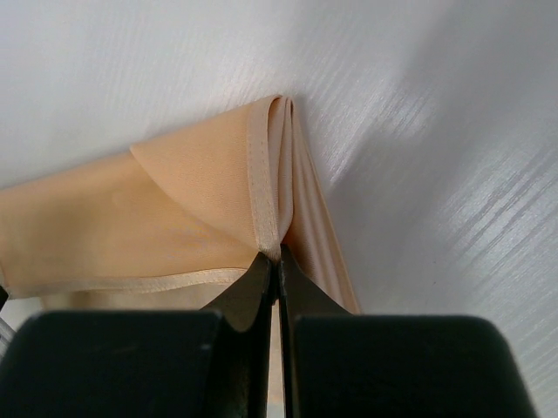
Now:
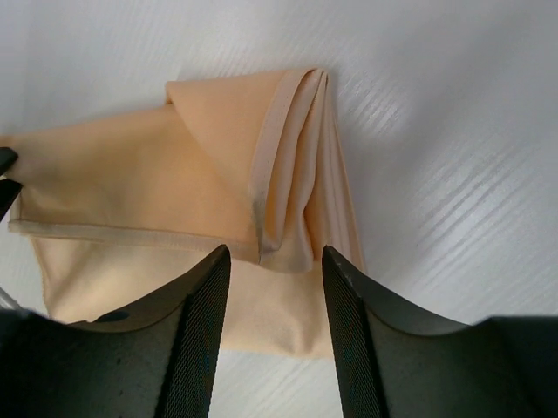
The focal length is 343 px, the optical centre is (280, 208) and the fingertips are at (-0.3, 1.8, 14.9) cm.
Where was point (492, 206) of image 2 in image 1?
[521, 235]
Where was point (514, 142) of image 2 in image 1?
[542, 157]
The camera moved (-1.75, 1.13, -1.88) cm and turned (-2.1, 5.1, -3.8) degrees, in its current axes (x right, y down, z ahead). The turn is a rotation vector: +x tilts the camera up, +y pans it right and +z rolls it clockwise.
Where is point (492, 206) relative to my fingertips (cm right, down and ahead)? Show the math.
In image 1: (521, 235)
Lens distortion: small
Corrected for the turn = (521, 235) rotated by (2.1, -5.1, 3.8) degrees = (476, 235)
Disparity in y = 235 - 206 = 29 px
Pixels from centre = 235 - 208 = 27 px
Depth = (focal length * move down - pixels from centre * move ahead) / disparity = (343 * 1.13 - 27 * (-1.88)) / 29 = (387.59 - (-50.76)) / 29 = 438.35 / 29 = 15.1 cm
Right of the camera ≈ 9.5 cm
Down from the camera ≈ -0.1 cm
Offset = (right, down, depth) - fingertips = (9.5, -0.1, 15.1) - (-0.3, 1.8, 14.9) = (9.8, -1.9, 0.2) cm
Between the fingers? no
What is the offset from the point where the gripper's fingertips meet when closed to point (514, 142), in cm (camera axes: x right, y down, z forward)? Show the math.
In image 1: (542, 157)
Lens distortion: small
Corrected for the turn = (542, 157) rotated by (2.1, -5.1, 3.8) degrees = (501, 163)
Disparity in y = 163 - 142 = 21 px
Pixels from centre = 163 - 208 = -45 px
Depth = (focal length * move down - pixels from centre * move ahead) / disparity = (343 * 1.13 - (-45) * (-1.88)) / 21 = (387.59 - 84.6) / 21 = 302.99 / 21 = 14.4 cm
Right of the camera ≈ 10.0 cm
Down from the camera ≈ -2.8 cm
Offset = (right, down, depth) - fingertips = (10.0, -2.8, 14.4) - (-0.3, 1.8, 14.9) = (10.3, -4.6, -0.5) cm
Between the fingers? no
